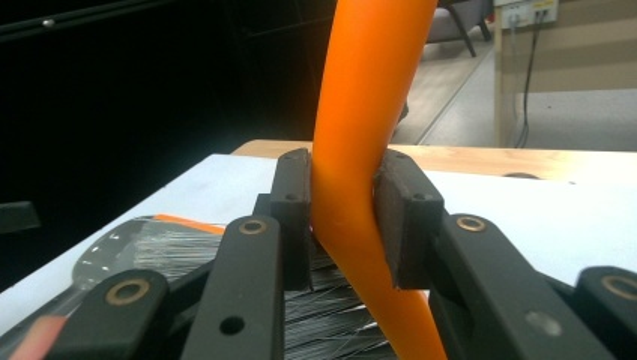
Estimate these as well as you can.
**Question:** what is distance of point (607, 171) to the camera
Measure in m. Roughly is fine. Answer in JSON.
**Answer:** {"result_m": 0.4}

**Question:** What's the depth of point (196, 96) in this frame in m? Roughly is fine. Answer in JSON.
**Answer:** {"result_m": 1.2}

**Question:** does the camera sit more than 0.04 meters from point (152, 311)
Answer in JSON.
**Answer:** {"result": true}

**Question:** How far does the camera sit from point (253, 107) in m? Roughly is fine. Answer in JSON.
**Answer:** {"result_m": 1.4}

**Question:** Kindly provide the distance between point (559, 126) and point (607, 171). Measure in m. Roughly is fine. Answer in JSON.
**Answer:** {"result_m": 1.2}

**Question:** Do you think point (107, 95) or point (573, 123) is closer to the camera? Answer in JSON.
**Answer:** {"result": "point (107, 95)"}

